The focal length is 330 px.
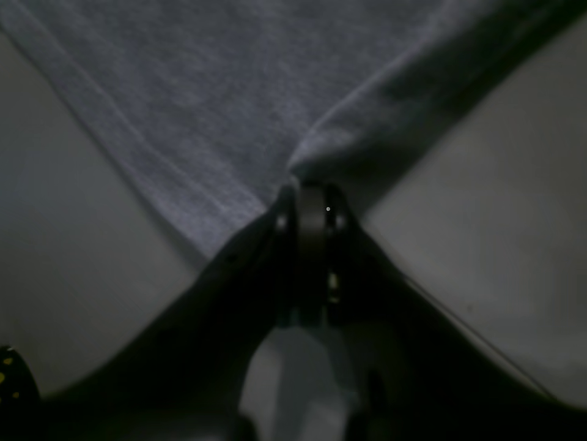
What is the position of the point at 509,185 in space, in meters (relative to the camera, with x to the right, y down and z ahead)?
(0.052, -0.008, 0.078)

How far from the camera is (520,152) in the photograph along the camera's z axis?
0.075 metres

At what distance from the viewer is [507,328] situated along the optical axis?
3.32 inches

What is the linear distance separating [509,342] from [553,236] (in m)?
0.030

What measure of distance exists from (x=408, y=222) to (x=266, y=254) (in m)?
0.040

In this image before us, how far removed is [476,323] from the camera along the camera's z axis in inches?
3.45

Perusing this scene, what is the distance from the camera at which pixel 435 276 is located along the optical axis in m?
0.091

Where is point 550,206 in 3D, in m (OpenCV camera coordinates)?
(0.060, -0.003, 0.074)

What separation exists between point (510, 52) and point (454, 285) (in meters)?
0.058

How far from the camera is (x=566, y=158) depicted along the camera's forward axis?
71 millimetres

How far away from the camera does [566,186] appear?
0.072 metres

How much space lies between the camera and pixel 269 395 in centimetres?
13.4

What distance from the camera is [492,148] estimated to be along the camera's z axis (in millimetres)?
78

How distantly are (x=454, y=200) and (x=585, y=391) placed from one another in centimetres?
5.8

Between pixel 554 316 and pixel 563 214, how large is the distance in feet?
0.085

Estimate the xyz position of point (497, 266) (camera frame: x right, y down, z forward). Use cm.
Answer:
(5.2, 1.2, 8.2)

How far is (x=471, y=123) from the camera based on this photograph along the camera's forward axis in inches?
3.09
